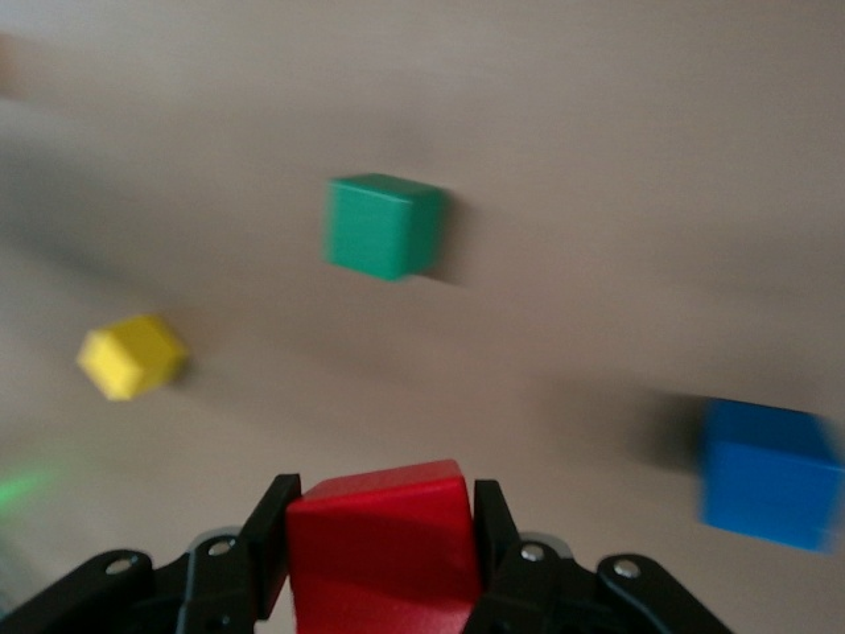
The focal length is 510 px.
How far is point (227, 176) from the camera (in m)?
0.37
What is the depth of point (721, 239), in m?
0.25
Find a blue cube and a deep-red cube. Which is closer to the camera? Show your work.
Blue cube: at (769, 473), depth ≈ 23.0 cm
Deep-red cube: at (383, 536), depth ≈ 13.7 cm
Depths: 13.7 < 23.0
Closer: deep-red cube
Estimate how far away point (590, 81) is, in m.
0.25
